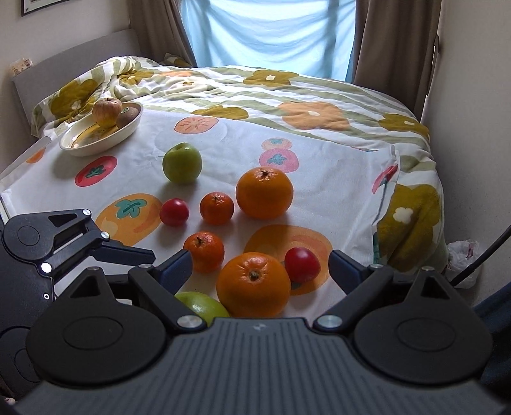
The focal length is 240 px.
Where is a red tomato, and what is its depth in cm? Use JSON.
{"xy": [302, 265], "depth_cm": 19.9}
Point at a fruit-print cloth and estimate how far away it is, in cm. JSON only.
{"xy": [319, 198], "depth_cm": 28.9}
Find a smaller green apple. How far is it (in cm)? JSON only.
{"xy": [182, 163], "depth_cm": 27.9}
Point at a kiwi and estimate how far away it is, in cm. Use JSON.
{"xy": [129, 116], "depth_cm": 39.8}
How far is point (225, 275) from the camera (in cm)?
17.4
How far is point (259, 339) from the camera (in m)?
0.05
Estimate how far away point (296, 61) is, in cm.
145.1
